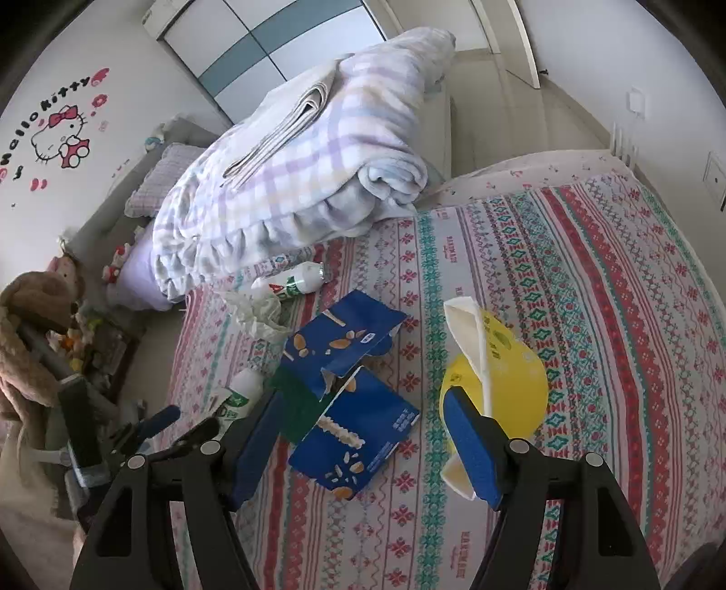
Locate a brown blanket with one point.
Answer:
[22,371]

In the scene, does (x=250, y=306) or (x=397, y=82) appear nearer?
(x=397, y=82)

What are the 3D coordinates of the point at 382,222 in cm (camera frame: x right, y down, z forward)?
(2.2, -12.5, 34.5)

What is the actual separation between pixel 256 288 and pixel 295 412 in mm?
191

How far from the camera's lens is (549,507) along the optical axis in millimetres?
129

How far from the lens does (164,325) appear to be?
1.286 metres

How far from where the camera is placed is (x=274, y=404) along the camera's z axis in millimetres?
99

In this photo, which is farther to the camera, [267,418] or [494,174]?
[494,174]

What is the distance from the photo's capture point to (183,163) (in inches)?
53.76

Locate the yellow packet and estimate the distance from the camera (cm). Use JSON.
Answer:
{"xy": [499, 386], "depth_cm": 13.6}

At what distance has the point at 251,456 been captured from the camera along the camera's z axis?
0.074 metres

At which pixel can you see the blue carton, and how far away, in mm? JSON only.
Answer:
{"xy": [350, 390], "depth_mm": 192}

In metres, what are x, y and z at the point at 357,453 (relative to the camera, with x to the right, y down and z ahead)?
(-0.005, 0.096, 0.185)

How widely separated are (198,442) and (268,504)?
0.098 metres

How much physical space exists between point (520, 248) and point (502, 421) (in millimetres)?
184

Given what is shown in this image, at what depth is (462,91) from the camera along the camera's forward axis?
1.286 meters

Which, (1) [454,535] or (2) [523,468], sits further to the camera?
(1) [454,535]

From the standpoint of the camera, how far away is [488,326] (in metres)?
0.167

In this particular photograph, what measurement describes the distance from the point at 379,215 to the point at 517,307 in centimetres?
18.8

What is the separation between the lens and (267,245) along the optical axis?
1.110 feet
